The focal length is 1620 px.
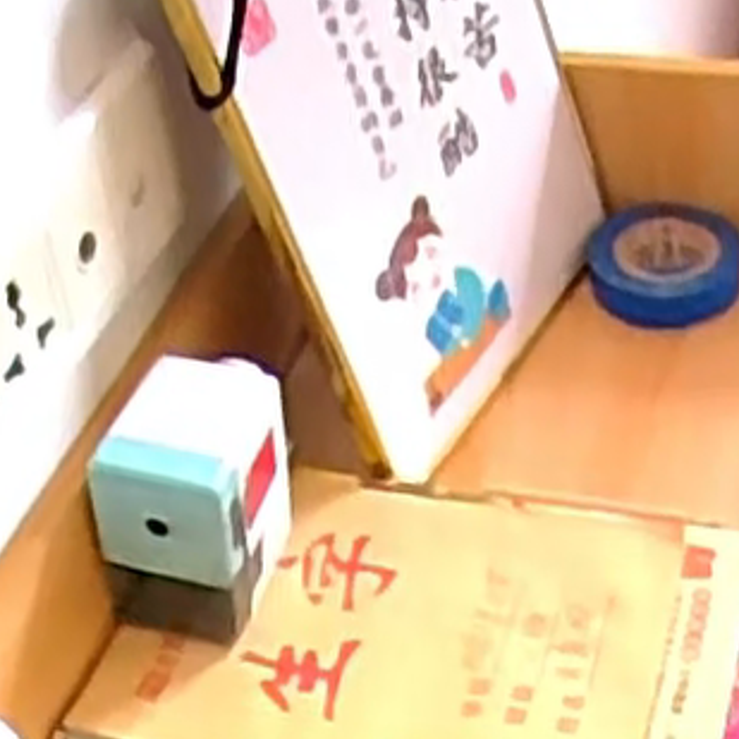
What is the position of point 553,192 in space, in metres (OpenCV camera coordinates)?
(0.080, -0.077, 0.702)

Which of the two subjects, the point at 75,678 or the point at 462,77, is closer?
the point at 75,678

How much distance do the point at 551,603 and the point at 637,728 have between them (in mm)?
56

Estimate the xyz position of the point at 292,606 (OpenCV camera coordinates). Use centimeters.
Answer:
(-2.7, 8.3, 57.2)

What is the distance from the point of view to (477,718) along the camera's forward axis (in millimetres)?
524

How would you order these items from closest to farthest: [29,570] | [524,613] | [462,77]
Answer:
[29,570], [524,613], [462,77]

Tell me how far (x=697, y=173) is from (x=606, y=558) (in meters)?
0.208

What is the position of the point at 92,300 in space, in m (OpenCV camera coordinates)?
(-0.091, -0.023, 0.533)

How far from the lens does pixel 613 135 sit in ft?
2.264

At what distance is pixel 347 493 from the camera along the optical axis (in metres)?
0.607

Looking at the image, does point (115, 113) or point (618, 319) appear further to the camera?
point (618, 319)

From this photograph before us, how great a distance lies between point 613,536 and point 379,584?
0.085 meters

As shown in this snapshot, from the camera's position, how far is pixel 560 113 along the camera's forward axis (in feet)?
2.237

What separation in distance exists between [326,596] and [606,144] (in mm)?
244

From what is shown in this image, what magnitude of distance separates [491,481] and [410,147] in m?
0.131

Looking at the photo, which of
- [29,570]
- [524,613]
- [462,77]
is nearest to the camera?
[29,570]

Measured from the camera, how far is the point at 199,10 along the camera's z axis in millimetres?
518

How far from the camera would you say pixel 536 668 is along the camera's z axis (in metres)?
0.533

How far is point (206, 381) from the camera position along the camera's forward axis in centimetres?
54.6

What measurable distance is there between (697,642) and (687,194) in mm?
238

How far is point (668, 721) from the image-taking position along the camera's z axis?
51.8 cm

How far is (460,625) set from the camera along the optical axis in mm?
552
